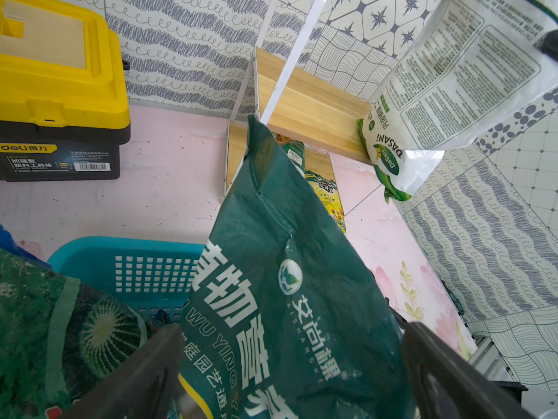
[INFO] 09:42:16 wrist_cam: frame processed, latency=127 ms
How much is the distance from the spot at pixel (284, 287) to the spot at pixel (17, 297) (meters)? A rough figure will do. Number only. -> 0.16
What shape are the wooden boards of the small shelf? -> Flat and rectangular
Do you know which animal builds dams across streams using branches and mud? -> Beavers build dams from branches and mud.
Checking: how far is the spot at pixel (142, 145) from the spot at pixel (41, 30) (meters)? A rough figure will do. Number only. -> 0.20
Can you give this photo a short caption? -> Bags, a basket and a toolbox against patterned walls
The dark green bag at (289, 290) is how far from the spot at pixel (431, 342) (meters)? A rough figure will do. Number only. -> 0.07
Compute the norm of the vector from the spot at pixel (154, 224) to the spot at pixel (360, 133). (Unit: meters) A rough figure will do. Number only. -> 0.40
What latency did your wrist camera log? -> 127 ms
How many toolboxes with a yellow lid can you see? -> I can see one toolbox with a yellow lid.
